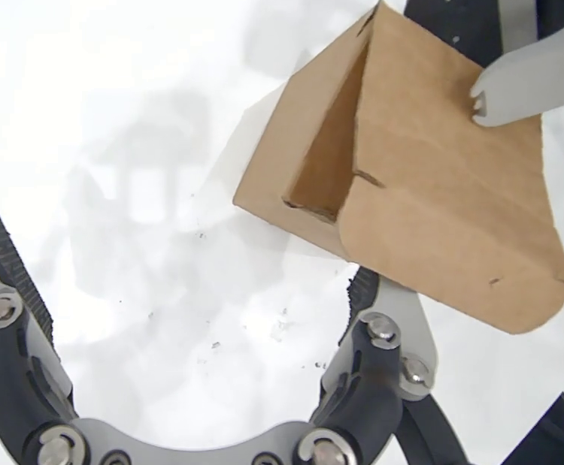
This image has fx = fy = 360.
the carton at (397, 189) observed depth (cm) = 10.6
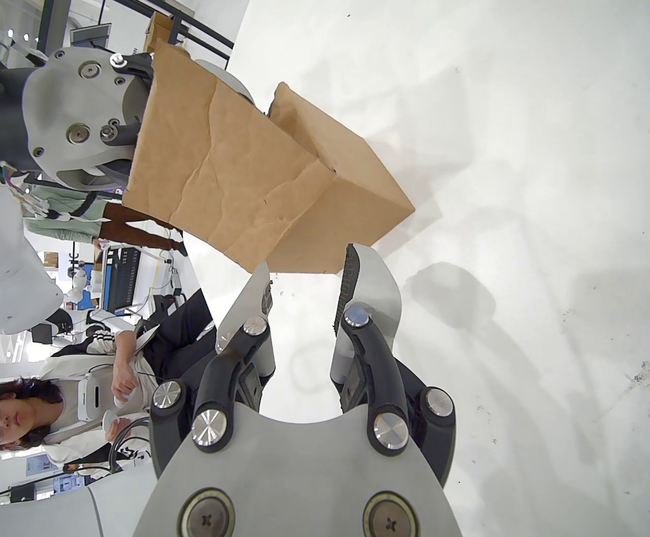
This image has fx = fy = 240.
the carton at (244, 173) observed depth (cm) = 11.5
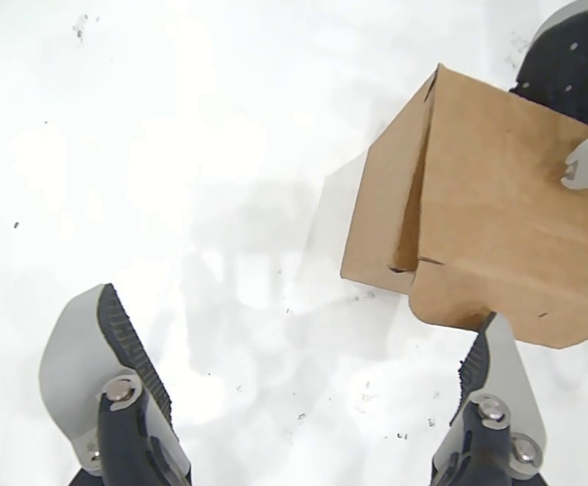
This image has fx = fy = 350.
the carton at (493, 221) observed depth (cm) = 12.0
